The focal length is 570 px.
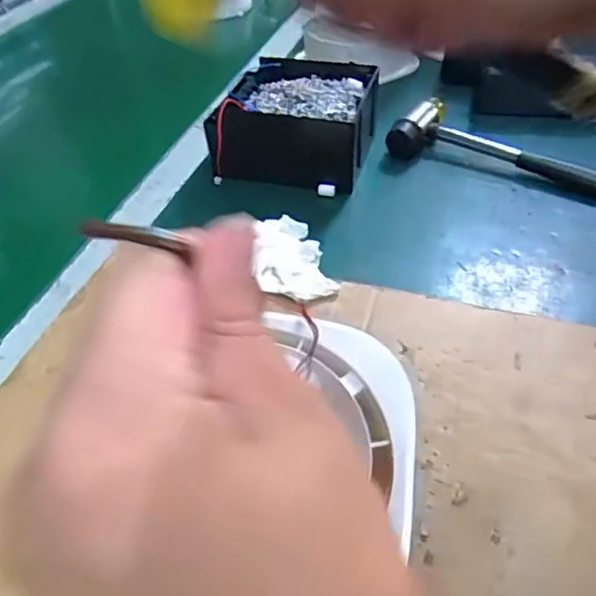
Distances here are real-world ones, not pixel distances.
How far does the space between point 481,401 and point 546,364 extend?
0.053m

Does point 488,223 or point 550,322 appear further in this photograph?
point 488,223

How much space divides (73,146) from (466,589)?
3.922 feet

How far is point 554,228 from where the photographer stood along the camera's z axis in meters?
0.471

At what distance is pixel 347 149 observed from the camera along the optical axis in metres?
0.489

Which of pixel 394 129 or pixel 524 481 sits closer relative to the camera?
pixel 524 481

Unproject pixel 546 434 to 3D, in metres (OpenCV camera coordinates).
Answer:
(0.143, 0.078, 0.331)

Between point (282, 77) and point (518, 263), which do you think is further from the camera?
point (282, 77)

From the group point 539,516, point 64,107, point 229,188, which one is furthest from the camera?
point 64,107

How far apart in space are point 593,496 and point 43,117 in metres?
1.188

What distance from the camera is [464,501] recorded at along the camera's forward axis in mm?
305

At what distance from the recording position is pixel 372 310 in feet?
1.333

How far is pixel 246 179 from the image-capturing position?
53.9cm

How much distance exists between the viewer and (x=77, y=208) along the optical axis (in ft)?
4.223

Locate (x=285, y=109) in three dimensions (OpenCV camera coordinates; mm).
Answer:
(-11, -171, 509)

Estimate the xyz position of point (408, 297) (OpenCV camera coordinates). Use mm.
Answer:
(81, -1, 414)

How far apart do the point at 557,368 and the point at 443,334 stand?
0.074 meters

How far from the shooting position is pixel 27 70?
3.569ft

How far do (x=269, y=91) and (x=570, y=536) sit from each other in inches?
16.89

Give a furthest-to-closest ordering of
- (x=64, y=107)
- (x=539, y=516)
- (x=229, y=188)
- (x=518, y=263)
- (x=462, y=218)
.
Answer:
(x=64, y=107)
(x=229, y=188)
(x=462, y=218)
(x=518, y=263)
(x=539, y=516)

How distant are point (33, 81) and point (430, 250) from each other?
96.6 cm

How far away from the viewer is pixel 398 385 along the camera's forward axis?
25.2 centimetres

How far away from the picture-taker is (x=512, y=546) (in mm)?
290
